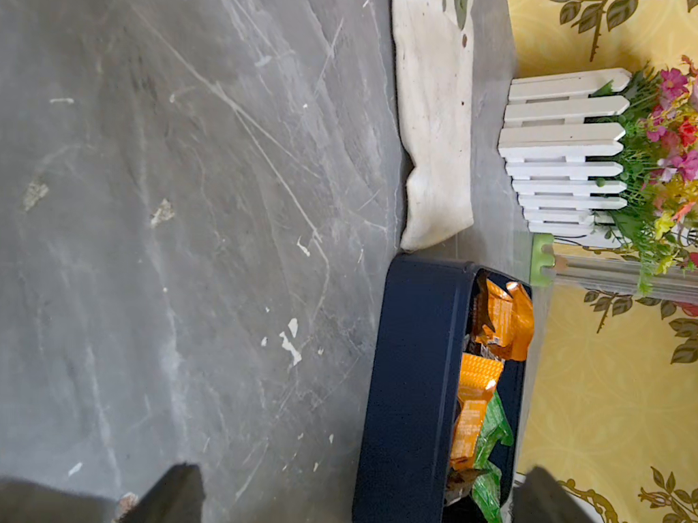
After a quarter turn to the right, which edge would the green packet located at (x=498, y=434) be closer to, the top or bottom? bottom
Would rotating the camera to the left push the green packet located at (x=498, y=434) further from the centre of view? yes
